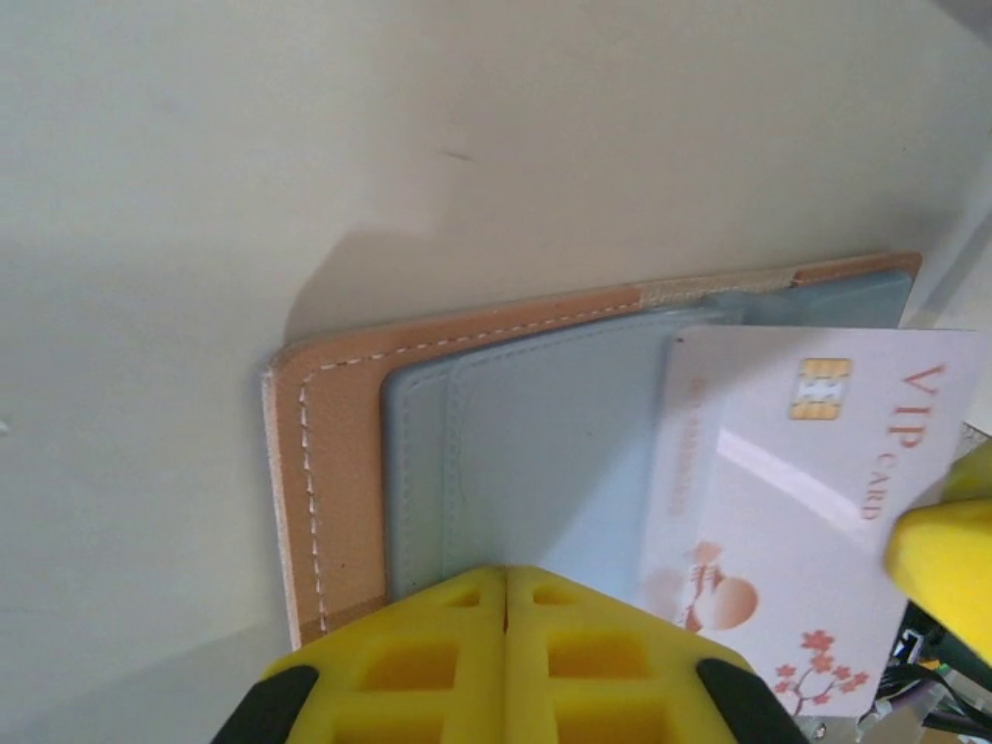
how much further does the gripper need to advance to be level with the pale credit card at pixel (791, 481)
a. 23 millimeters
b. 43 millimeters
a
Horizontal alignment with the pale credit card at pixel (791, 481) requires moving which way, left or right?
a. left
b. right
b
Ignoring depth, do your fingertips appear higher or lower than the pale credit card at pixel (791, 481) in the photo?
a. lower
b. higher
a
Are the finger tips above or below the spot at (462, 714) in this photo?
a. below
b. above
b
